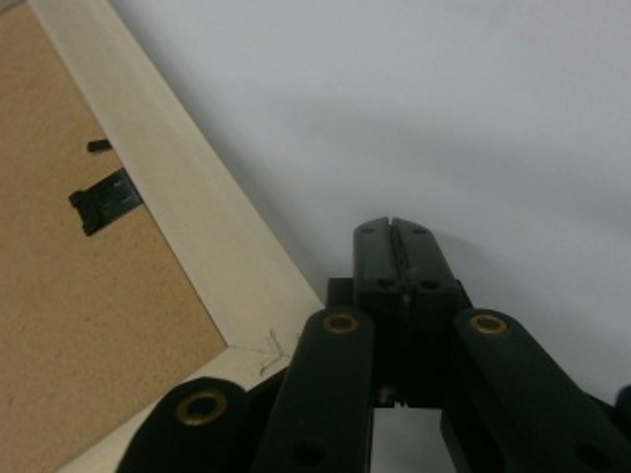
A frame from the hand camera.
Please tell me whether pixel column 68, row 223 or pixel column 574, row 148 is farther from the camera.

pixel column 68, row 223

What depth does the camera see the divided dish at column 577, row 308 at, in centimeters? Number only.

no divided dish visible

